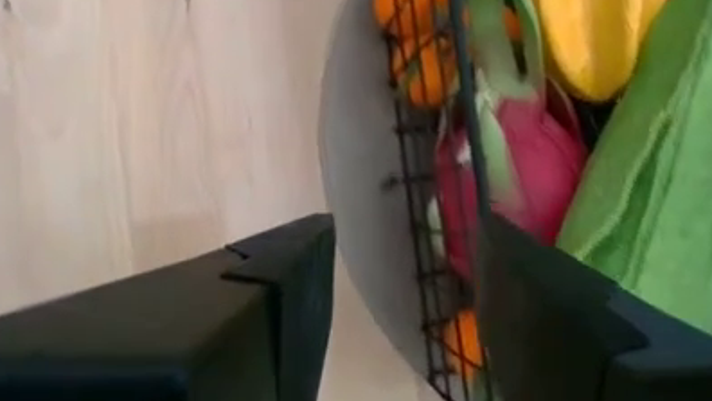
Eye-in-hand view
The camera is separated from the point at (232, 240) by 0.31 m.
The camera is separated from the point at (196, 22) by 0.30 m.
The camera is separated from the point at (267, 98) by 0.32 m.
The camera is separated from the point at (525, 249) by 0.09 m.
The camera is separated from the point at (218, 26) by 0.31 m.
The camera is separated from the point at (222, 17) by 0.31 m.
